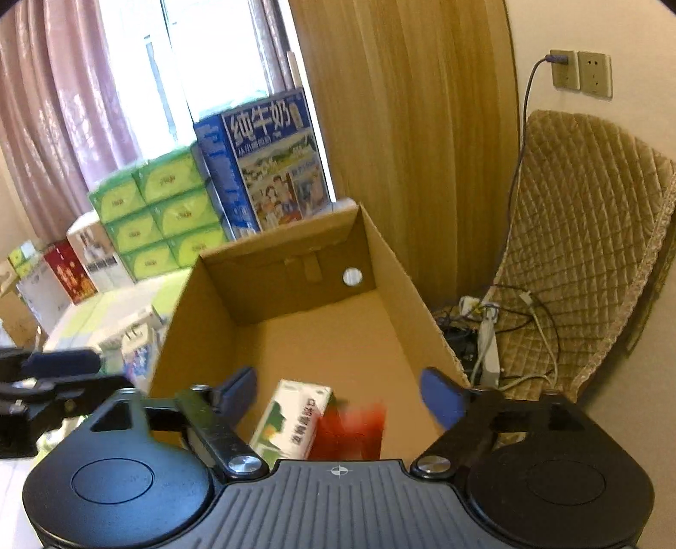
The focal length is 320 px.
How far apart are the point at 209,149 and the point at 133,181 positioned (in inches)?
6.51

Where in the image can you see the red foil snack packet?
[352, 431]

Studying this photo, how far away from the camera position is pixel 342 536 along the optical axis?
0.04m

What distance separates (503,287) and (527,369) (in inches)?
8.58

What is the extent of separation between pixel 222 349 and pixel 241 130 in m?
0.37

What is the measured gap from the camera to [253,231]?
0.59 metres

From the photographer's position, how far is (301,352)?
38.2 cm

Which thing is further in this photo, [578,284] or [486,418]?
[578,284]

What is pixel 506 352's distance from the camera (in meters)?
0.68

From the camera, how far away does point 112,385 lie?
117mm

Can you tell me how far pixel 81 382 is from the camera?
106mm

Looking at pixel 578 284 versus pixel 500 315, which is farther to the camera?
pixel 500 315

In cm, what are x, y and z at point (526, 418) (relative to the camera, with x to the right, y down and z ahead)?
(5.2, 3.9, 7.1)

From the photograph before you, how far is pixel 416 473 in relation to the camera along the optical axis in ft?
0.17

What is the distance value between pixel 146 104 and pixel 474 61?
4.890 ft

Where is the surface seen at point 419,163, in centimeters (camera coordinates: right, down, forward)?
(18.9, -26.1, 70.6)

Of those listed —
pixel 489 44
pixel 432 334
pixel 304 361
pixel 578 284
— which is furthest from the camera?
pixel 489 44

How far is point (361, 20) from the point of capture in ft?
1.68
